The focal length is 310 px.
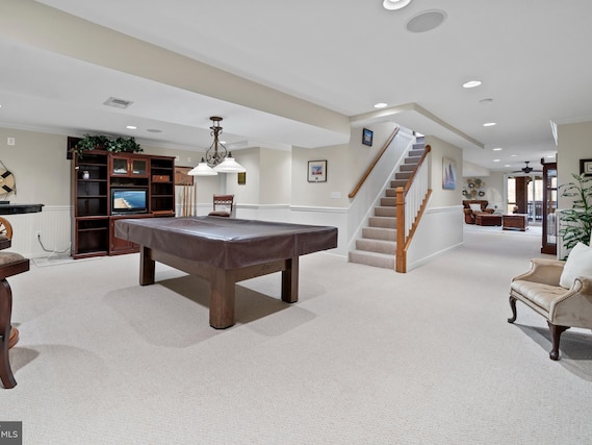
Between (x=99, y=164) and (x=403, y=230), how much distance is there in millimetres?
5584

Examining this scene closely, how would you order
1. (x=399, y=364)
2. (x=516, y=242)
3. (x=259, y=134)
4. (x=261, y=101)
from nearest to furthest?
(x=399, y=364) → (x=261, y=101) → (x=259, y=134) → (x=516, y=242)

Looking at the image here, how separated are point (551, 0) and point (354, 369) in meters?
2.75

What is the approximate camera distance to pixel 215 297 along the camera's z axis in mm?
2633

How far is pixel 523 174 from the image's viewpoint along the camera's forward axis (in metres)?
13.4

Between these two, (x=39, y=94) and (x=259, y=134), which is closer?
(x=39, y=94)

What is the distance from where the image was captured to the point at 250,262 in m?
2.40

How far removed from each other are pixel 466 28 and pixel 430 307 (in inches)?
97.5

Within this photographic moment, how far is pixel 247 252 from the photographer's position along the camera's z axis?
7.73 feet

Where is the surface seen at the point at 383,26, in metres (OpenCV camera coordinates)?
(0.67, -1.51, 2.45)

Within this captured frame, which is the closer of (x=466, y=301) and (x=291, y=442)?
(x=291, y=442)

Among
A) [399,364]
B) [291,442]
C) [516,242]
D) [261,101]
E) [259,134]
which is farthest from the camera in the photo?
[516,242]

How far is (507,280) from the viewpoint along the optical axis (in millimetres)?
4329

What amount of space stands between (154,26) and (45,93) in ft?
4.77

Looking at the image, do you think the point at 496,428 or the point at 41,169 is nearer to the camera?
the point at 496,428

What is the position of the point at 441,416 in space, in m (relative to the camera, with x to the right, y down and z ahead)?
(0.73, 0.98, 1.62)

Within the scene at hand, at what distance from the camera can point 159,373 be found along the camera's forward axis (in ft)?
6.30

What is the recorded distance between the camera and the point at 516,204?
13527 mm

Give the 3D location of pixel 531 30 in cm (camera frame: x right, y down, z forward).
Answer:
(183, -149, 253)

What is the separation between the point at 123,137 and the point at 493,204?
561 inches

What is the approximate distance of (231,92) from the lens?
3.34 meters

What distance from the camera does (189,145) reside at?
24.0 feet

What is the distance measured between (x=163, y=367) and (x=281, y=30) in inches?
103
